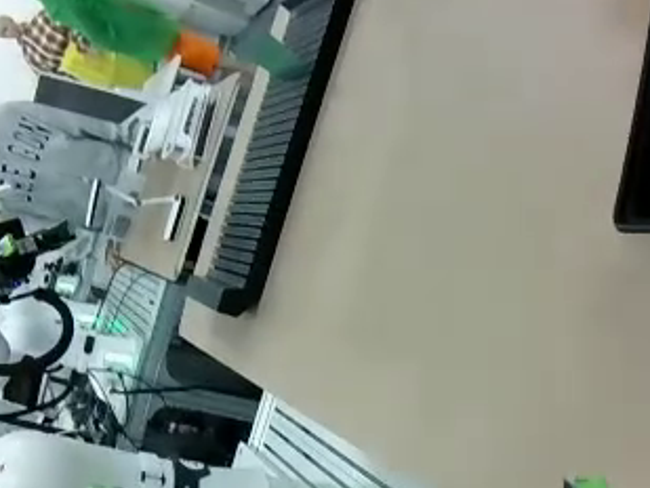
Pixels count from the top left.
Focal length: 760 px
1. What's the camera depth reading for the point at column 196, row 154 (inches)? Round it. Tell me briefly.
Somewhere near 84 inches.
2. How long would a straight line from the point at column 139, row 388 to the point at column 219, row 270 be (inches)? Round it. Tell me briefly.
roughly 46 inches
3. Figure out whether the point at column 219, row 270 or the point at column 590, row 282 is nearer the camera. Tell me briefly.
Closer: the point at column 590, row 282
